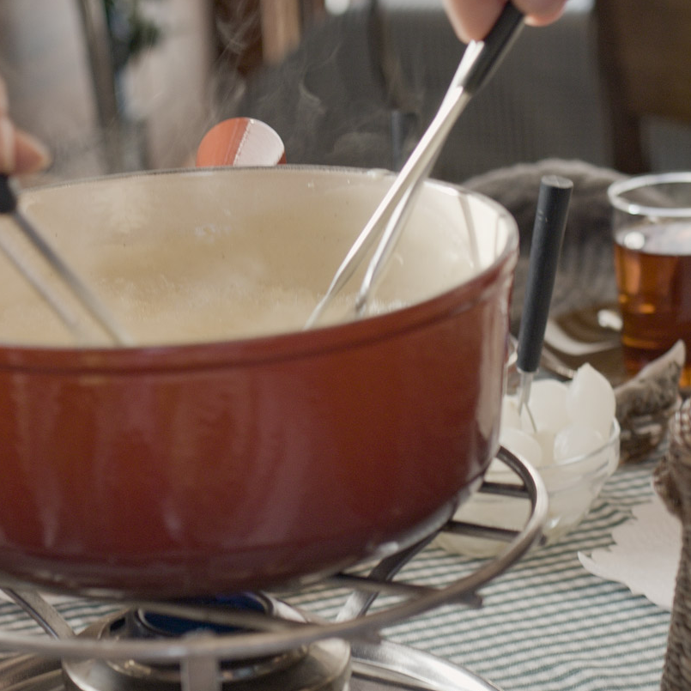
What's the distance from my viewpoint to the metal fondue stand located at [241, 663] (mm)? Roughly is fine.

696 millimeters.

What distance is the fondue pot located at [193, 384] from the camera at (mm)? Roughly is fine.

614 millimeters.

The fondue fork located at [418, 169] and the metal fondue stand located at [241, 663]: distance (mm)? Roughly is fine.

178 millimeters.

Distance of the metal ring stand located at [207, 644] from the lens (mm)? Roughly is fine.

624 millimeters.

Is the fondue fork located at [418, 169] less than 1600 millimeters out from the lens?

Yep.

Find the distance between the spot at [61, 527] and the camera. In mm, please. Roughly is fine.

645 millimeters.

